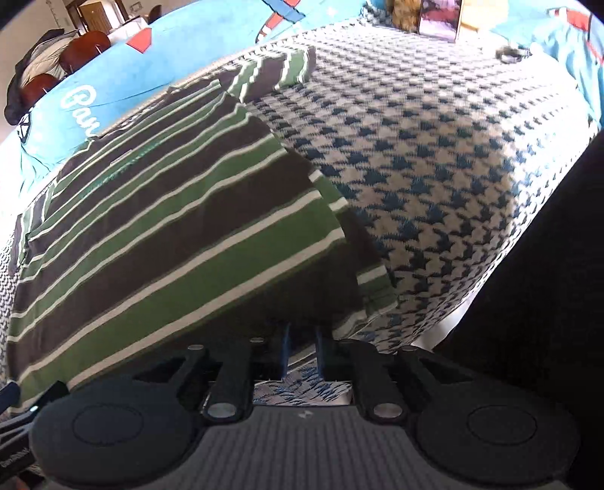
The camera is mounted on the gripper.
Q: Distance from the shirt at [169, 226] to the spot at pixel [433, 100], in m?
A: 0.257 meters
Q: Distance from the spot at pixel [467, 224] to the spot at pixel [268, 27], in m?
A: 0.576 meters
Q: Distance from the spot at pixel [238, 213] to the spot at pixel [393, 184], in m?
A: 0.105 meters
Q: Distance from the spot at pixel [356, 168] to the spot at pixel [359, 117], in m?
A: 0.067 meters
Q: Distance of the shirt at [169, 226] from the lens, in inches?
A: 7.6 inches
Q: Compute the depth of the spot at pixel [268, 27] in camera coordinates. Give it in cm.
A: 44.2 centimeters
